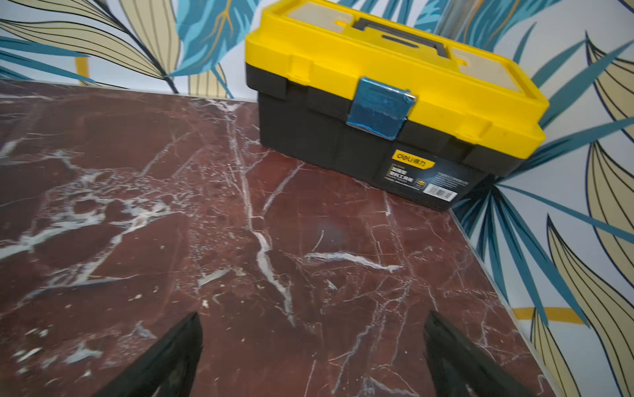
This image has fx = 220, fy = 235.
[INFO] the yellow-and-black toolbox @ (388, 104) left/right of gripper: right
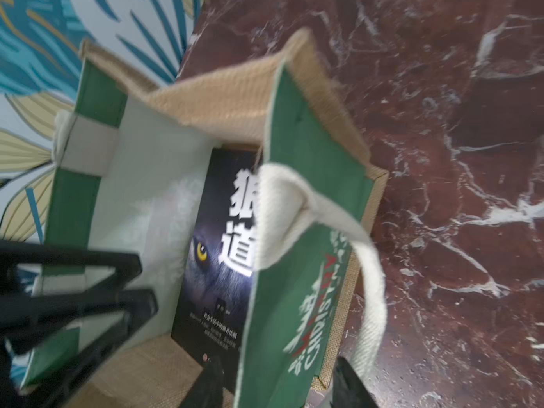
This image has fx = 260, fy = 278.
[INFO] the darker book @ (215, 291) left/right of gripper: left
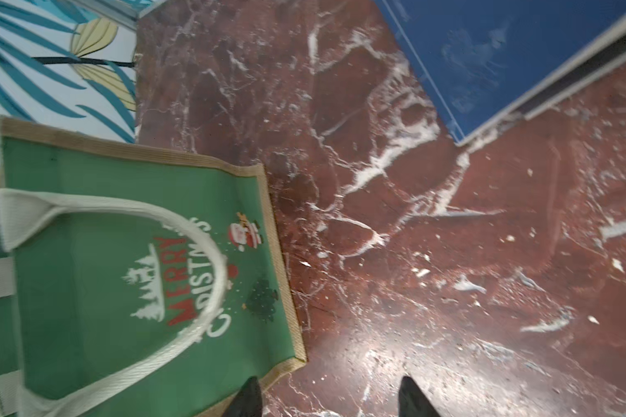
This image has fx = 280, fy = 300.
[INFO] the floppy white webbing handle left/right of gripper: left
